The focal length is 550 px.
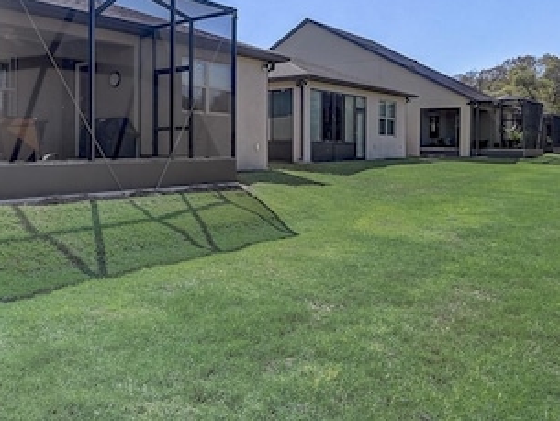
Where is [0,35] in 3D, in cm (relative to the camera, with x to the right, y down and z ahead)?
(-479, -299, 855)

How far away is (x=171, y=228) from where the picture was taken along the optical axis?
19.9 feet

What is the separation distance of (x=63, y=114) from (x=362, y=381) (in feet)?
29.5

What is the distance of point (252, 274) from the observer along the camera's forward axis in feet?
15.8

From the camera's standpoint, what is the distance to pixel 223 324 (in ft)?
11.8

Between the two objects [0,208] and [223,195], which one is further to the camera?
[223,195]

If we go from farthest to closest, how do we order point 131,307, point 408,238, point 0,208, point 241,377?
point 408,238 → point 0,208 → point 131,307 → point 241,377

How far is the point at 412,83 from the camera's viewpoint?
27.9 m

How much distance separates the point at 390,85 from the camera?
27.2 m

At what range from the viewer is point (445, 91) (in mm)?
28743

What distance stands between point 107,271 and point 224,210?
2.93m

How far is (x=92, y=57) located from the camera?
7.10 metres

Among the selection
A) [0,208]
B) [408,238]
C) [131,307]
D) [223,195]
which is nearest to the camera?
[131,307]

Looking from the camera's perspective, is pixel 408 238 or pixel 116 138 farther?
pixel 116 138

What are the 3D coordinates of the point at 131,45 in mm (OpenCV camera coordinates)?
(-2891, -3224, 10175)

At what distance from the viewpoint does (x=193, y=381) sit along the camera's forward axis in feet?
9.31

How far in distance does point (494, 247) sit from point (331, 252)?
1.96 m

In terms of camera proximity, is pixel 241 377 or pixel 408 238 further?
pixel 408 238

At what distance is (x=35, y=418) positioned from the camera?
7.66 feet

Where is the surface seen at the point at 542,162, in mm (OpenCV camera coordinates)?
(10588, -2163, 25592)

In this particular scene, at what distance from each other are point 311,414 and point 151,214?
4201 mm

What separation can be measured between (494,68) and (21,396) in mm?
72861

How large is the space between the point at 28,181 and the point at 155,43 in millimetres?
4812
